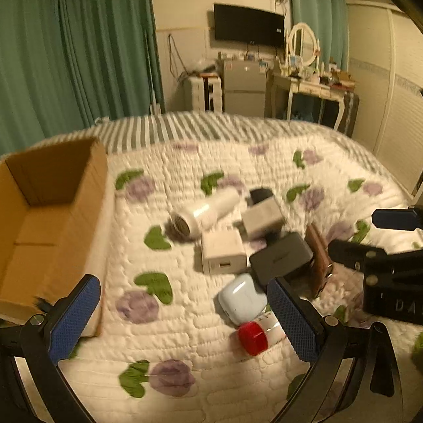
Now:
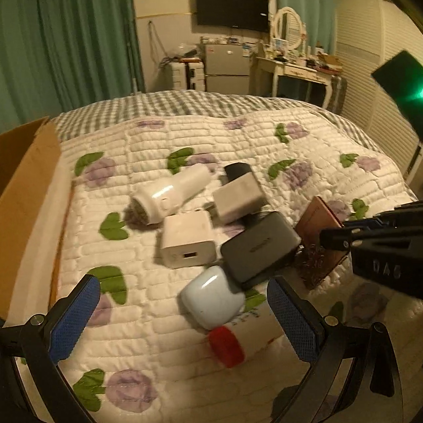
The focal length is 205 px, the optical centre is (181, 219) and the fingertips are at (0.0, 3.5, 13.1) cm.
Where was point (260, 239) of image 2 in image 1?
[281, 253]
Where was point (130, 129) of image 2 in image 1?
[166, 150]
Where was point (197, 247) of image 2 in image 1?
[231, 259]
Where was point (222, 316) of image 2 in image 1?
[251, 314]
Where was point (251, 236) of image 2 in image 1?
[274, 250]
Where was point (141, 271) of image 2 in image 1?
[184, 277]
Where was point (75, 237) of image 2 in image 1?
[121, 246]
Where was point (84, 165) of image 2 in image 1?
[125, 181]
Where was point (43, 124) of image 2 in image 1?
[95, 143]
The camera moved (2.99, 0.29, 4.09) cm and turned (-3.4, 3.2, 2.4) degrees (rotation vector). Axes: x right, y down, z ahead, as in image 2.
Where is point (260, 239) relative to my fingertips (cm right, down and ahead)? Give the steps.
Same point in image 1: (281, 253)
Lens distortion: too large to triangulate
Depth by eye ≈ 16.4 cm
Right of the camera ≈ 6.8 cm
Down from the camera ≈ 1.7 cm
From the fingertips = (right, down, depth) - fingertips = (6.8, 1.7, 16.4) - (0.0, 3.5, 13.1) = (6.8, -1.8, 3.3) cm
If I closed now, would that point be between the fingertips? no
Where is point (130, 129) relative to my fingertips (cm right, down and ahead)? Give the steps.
Same point in image 1: (166, 150)
Lens distortion: too large to triangulate
Depth by eye ≈ 27.6 cm
Right of the camera ≈ -7.6 cm
Down from the camera ≈ -13.4 cm
From the fingertips = (right, down, depth) - fingertips = (-7.6, -13.4, 27.6) - (0.0, 3.5, 13.1) = (-7.6, -16.9, 14.5) cm
If I closed now, would that point be between the fingertips? no
